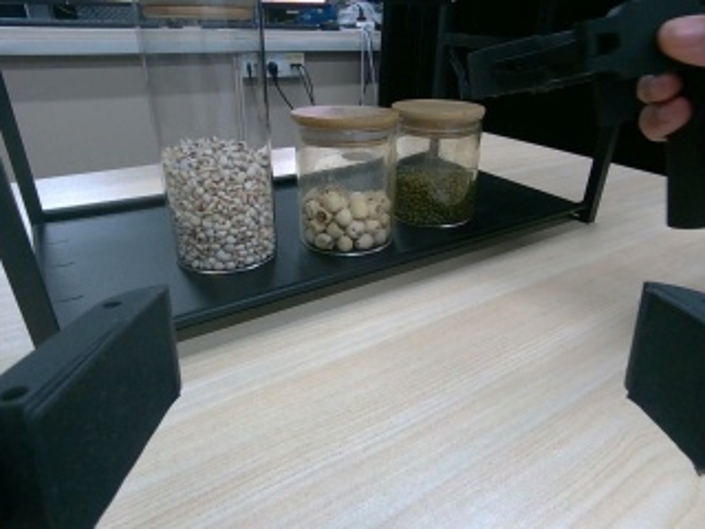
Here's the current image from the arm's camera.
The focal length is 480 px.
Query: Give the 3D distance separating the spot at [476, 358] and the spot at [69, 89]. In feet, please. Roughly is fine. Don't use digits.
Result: six feet
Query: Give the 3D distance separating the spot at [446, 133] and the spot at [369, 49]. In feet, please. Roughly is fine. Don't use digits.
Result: seven feet
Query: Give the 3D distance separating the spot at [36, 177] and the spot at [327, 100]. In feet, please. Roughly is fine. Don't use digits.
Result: four feet
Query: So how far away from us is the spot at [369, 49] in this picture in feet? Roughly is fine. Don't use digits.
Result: seven feet
